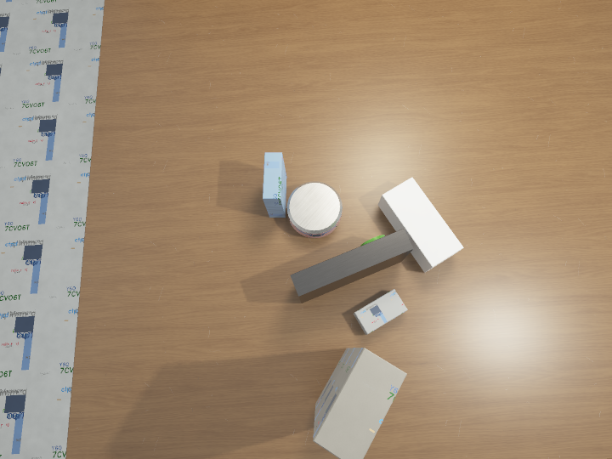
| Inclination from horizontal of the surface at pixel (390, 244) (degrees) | 0 |
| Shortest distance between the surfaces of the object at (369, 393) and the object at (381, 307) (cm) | 3.1 |
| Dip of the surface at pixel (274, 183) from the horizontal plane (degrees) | 0 |
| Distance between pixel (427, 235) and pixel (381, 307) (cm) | 12.4 |
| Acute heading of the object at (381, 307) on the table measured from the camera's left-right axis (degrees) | 30 |
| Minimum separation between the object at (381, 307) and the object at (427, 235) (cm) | 5.8 |
